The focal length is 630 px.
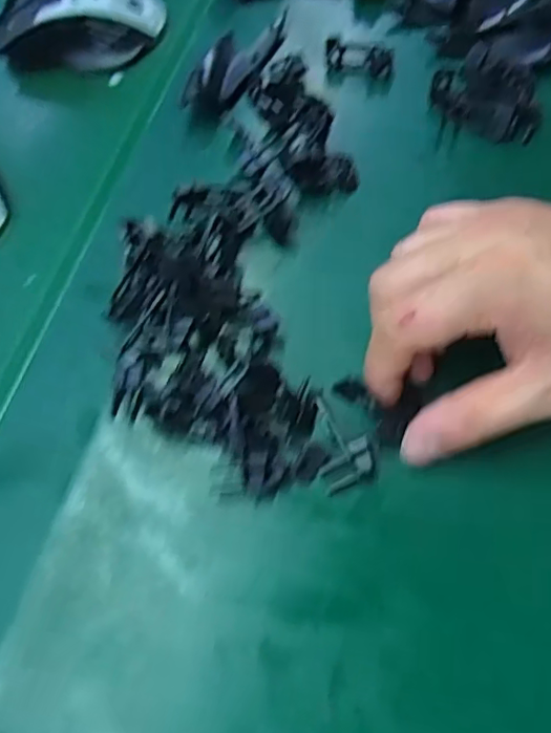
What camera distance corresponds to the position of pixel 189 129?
1.218 feet

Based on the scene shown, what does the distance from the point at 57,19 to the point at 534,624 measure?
42.6cm

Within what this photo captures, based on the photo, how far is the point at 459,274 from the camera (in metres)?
0.25

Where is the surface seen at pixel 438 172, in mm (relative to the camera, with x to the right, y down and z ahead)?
(95, -113, 364)

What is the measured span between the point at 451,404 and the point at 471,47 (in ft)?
0.79

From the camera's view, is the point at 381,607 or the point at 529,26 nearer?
the point at 381,607

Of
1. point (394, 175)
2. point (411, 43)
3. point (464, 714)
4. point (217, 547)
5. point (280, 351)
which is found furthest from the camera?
point (411, 43)

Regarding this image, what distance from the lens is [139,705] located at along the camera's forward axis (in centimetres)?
25.9

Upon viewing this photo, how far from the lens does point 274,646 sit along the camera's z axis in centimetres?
26.4

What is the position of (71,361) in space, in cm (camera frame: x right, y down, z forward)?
(-10.3, -0.3, 31.9)

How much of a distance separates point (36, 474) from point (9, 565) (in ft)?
0.14

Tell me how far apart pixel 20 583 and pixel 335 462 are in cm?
14.9

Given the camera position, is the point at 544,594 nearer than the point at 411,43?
Yes

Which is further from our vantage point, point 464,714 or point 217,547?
point 217,547

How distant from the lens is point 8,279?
36.1cm

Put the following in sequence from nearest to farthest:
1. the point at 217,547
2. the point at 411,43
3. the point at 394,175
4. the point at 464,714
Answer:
the point at 464,714 → the point at 217,547 → the point at 394,175 → the point at 411,43

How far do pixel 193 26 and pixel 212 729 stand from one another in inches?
16.24

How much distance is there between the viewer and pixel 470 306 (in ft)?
0.81

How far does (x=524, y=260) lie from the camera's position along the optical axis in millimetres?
244

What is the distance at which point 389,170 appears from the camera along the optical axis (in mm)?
360

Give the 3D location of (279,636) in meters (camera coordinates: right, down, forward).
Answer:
(0.002, 0.113, 0.266)

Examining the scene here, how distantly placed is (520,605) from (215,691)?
13.0 centimetres

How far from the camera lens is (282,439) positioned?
29.5 centimetres
